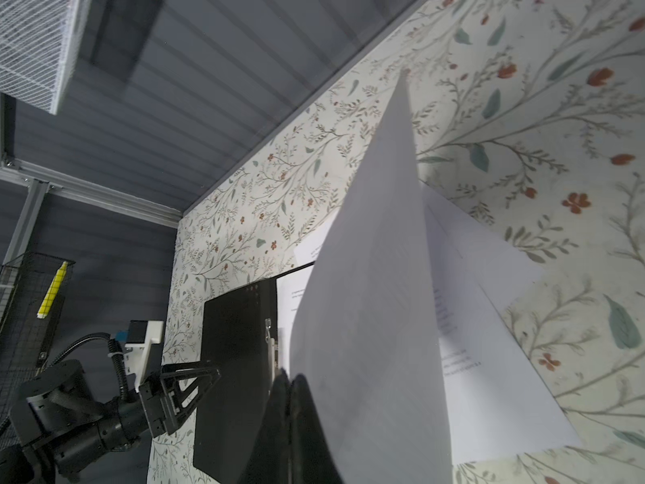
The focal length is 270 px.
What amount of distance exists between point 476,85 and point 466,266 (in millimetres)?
193

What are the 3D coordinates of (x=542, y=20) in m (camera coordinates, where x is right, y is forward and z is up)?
(0.218, 0.296, 0.208)

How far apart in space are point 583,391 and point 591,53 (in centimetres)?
26.5

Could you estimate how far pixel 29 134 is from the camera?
54.6 cm

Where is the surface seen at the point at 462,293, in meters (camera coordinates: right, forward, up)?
(0.137, 0.289, -0.047)

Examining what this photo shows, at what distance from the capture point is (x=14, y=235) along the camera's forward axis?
1.909 feet

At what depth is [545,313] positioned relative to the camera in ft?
0.816

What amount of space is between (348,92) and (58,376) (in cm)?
55.8

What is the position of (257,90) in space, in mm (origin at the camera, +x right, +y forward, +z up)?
(-135, 535, 288)

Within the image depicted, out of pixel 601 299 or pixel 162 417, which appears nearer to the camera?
pixel 601 299

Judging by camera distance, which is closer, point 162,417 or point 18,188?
point 162,417

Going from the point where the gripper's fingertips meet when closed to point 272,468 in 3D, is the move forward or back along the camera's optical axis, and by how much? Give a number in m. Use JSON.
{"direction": "back", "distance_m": 0.037}

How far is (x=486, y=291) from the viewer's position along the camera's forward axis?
0.912ft

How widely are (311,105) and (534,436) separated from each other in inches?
20.53

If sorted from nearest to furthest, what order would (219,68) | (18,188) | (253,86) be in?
(219,68)
(253,86)
(18,188)

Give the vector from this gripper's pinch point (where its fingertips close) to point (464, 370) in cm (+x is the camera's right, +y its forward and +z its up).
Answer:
(14.3, 18.0, -6.4)

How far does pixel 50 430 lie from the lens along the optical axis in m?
0.288

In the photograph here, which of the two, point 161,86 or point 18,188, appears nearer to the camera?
point 161,86

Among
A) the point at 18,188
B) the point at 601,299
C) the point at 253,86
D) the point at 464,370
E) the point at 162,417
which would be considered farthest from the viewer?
the point at 18,188

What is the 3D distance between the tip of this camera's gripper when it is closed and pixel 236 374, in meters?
0.461

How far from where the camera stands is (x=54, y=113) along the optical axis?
36.7 cm

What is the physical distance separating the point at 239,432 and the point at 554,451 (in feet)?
1.367

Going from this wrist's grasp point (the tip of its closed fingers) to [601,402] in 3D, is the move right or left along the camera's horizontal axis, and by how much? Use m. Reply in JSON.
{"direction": "right", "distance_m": 0.208}

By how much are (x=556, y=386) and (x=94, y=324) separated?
92.3 centimetres

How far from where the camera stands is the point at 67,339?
629mm

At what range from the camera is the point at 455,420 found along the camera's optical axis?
271 millimetres

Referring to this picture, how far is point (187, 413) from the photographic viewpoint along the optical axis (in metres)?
0.344
